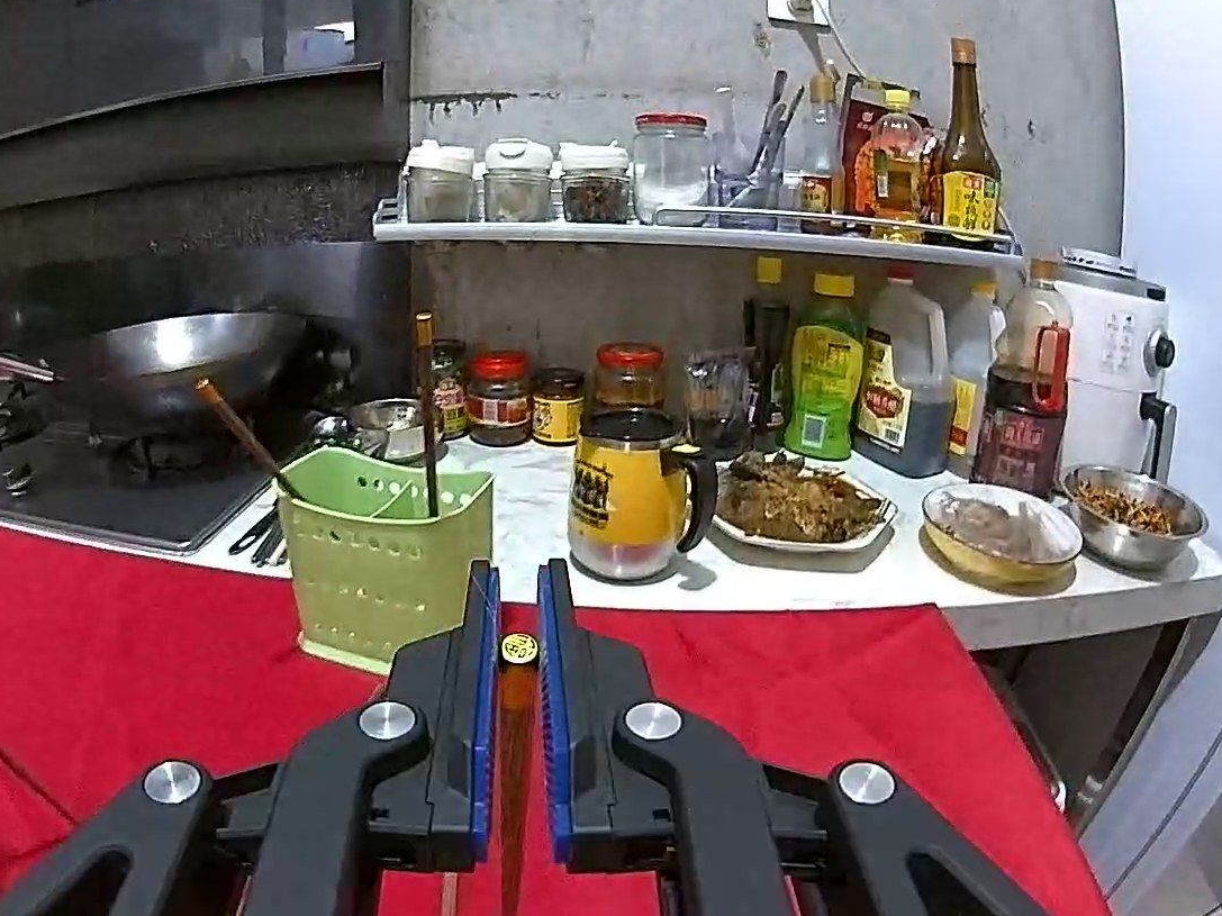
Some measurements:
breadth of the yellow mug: 118mm
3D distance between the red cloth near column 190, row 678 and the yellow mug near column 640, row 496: 371mm
